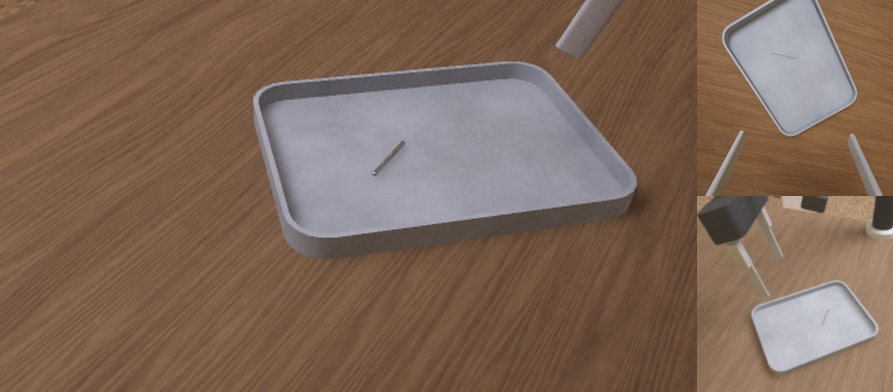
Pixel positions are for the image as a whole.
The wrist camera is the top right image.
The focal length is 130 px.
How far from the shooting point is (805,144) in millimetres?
288

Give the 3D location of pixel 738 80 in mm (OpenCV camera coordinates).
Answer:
(-105, -33, 249)

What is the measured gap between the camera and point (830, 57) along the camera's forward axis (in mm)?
247

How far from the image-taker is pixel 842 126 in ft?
0.93

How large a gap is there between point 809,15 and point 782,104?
0.17m

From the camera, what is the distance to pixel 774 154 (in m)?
0.29

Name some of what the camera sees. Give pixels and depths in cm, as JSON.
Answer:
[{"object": "tray", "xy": [787, 78], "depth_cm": 25.1}]

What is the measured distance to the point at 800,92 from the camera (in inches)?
10.18

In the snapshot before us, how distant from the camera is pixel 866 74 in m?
0.26

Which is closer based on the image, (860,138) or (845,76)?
(845,76)

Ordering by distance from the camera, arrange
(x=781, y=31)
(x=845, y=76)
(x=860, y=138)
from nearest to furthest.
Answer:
(x=781, y=31)
(x=845, y=76)
(x=860, y=138)

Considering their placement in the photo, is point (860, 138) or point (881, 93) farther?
point (860, 138)

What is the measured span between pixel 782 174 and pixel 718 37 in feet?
1.01

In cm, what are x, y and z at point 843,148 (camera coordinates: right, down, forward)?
(11.1, 11.6, 29.7)

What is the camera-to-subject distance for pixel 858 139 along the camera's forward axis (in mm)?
294

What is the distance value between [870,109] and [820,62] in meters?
0.15

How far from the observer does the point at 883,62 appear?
25.8 centimetres

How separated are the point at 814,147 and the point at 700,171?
252mm
